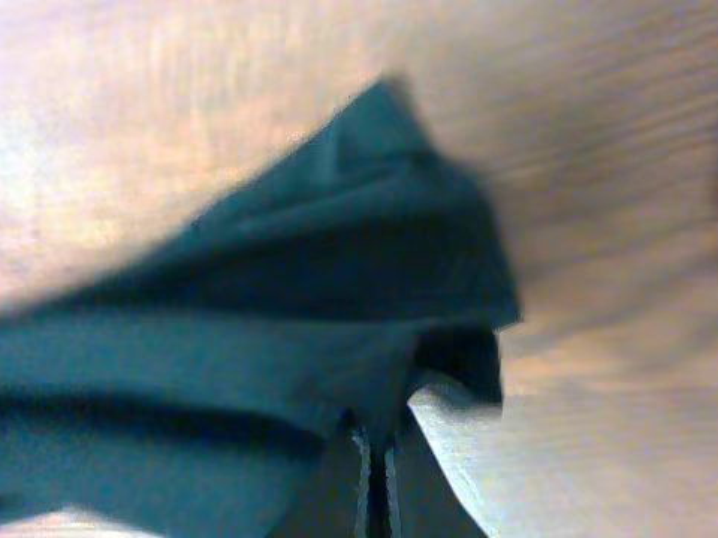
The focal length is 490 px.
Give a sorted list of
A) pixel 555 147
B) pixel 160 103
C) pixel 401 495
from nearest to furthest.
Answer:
pixel 401 495 < pixel 555 147 < pixel 160 103

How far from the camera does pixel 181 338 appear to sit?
0.723 ft

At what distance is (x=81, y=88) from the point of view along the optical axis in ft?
0.821

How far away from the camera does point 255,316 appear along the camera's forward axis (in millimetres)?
213

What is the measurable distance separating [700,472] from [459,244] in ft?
0.386

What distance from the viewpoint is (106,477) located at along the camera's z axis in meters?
0.222

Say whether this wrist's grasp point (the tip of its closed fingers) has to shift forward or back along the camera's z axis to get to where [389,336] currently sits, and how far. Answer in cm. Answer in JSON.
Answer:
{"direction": "forward", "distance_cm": 10.2}

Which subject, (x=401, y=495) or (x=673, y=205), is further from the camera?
(x=673, y=205)

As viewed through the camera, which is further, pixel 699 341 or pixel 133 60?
pixel 133 60

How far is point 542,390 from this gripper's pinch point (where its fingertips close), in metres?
0.109

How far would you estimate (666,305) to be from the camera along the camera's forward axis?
0.174 metres

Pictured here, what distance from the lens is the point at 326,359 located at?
8.01 inches

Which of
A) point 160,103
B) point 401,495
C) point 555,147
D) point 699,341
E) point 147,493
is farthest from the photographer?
point 160,103

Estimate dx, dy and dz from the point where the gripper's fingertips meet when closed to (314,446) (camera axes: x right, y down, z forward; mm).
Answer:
(-22, 39, 108)

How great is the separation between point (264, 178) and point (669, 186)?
0.164 m

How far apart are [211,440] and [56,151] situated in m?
0.165

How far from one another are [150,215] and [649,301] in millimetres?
217

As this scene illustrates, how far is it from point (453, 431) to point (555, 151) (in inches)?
4.62

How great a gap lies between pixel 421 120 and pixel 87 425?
0.674ft

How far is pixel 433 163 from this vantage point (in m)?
0.199

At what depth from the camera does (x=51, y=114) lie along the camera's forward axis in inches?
9.96

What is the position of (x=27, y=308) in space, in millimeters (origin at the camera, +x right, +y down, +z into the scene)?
(-162, 19, 241)

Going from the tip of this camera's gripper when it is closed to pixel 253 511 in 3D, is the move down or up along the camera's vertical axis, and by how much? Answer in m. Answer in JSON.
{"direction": "down", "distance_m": 0.068}

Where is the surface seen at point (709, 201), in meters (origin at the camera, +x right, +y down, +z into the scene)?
(0.131, -0.025, 0.174)

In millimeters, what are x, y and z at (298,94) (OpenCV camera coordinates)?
(-27, -79, 221)

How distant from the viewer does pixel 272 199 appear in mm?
213

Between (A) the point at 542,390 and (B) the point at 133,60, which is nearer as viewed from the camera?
(A) the point at 542,390
